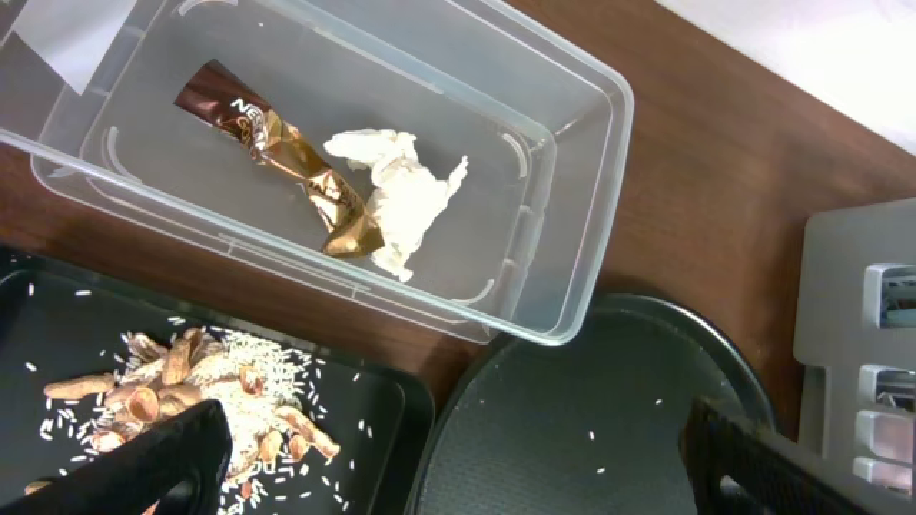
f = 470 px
how much do i slide the jaws over and up or down so they're lined up on the brown-gold snack wrapper near (218, 99)
I need it in metres. Answer in JSON. Count left and up as positive.
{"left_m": 0.143, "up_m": 0.036}
For alignment with the tray near (62, 326), would you move the gripper left or right? Answer in JSON.
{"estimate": "left"}
How far must the jaws travel forward to reach the level of the brown-gold snack wrapper near (218, 99)? I need it in metres. Answer in JSON.
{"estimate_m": 0.218}
How much further along its pointing direction must the tool tip go to reach the level of the tray near (62, 326)? I need it in metres. Answer in JSON.
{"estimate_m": 0.150}
